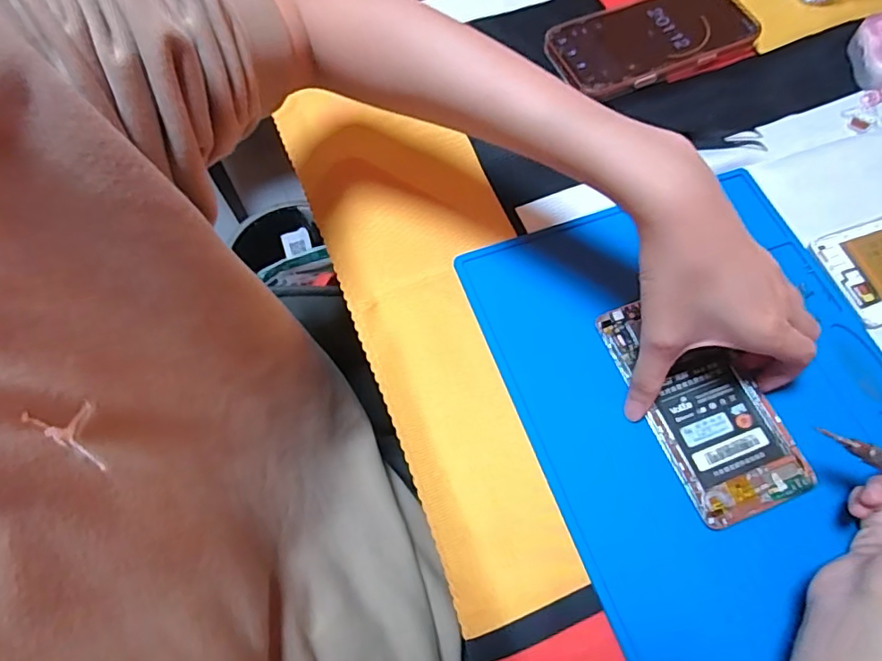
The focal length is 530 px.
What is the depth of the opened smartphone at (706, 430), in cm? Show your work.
Edges: (634, 303), (755, 516)
Actual size across the line of sight ≈ 14.6 cm
Size in the image = √((755 − 634)² + (516 − 303)²) = 245 px
Depth = focal length × actual size / size in the image = 530 × 14.6 / 245 = 31.6 cm
